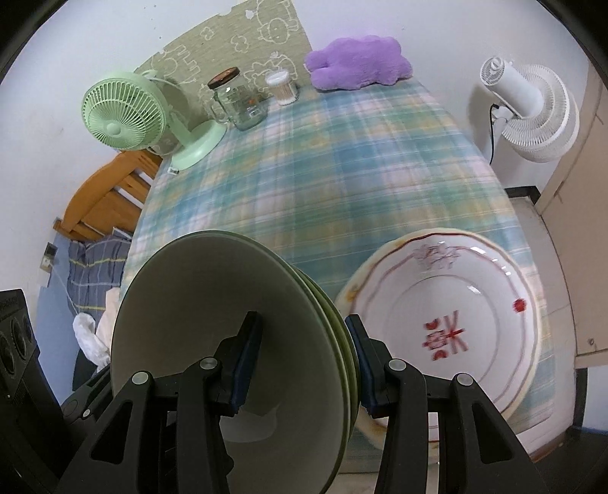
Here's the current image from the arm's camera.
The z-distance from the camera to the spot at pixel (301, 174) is 337 mm.
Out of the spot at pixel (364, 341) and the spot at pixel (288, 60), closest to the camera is the spot at pixel (364, 341).
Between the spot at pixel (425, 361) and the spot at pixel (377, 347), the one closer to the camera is the spot at pixel (377, 347).
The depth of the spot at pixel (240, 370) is 76 mm.
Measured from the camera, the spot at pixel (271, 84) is 402 mm away.
